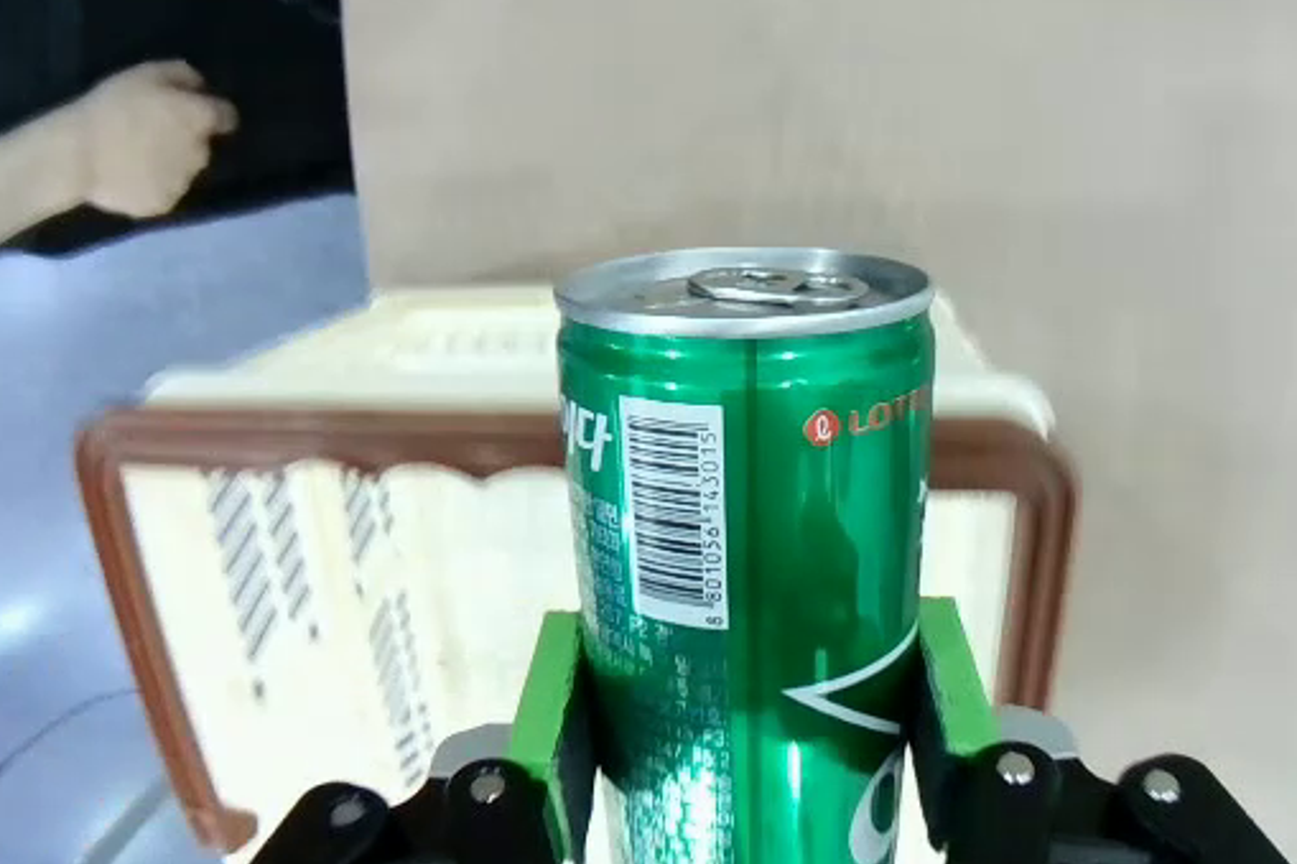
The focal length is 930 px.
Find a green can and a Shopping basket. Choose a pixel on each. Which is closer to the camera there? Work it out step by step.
Green can: at (747, 518), depth: about 10.9 cm
Shopping basket: at (146, 544), depth: about 21.8 cm
Compare the depths: 10.9 < 21.8
Closer to the camera: green can
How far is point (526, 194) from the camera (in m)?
0.376
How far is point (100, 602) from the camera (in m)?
1.518
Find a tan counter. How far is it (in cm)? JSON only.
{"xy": [964, 82], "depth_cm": 34.9}
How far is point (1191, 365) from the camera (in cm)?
37.4
